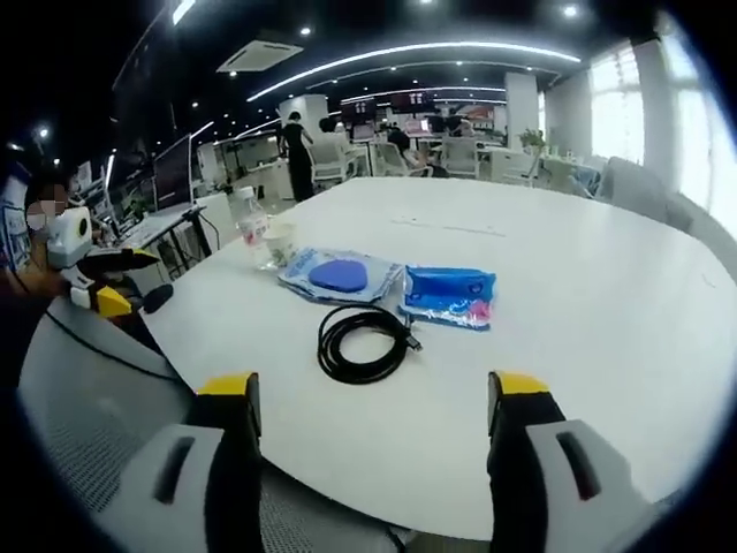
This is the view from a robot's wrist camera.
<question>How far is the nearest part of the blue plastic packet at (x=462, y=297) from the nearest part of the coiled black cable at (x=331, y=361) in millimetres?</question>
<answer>20 mm</answer>
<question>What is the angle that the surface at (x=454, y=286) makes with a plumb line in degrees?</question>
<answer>23 degrees</answer>
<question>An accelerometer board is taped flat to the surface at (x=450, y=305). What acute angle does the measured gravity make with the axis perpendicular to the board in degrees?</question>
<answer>14 degrees</answer>
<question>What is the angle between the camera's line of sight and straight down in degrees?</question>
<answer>57 degrees</answer>
